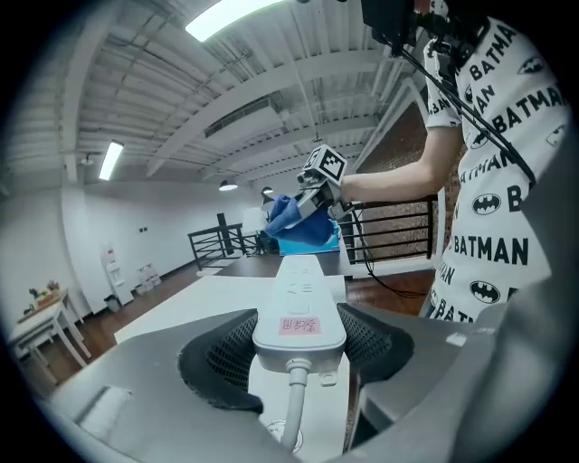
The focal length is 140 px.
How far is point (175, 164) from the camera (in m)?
2.844
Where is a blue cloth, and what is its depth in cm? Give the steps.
Pixel: (314, 231)
Endpoints: (270, 213), (331, 234)
Apparent size = √((331 - 270)² + (234 - 213)²) = 65 px
Physical size ≈ 13.7 cm
Depth = focal length × physical size / apparent size = 140 × 13.7 / 65 = 29.5 cm
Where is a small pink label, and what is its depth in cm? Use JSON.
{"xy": [296, 325], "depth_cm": 8.5}
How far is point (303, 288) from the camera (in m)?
0.120
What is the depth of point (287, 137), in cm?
299.4
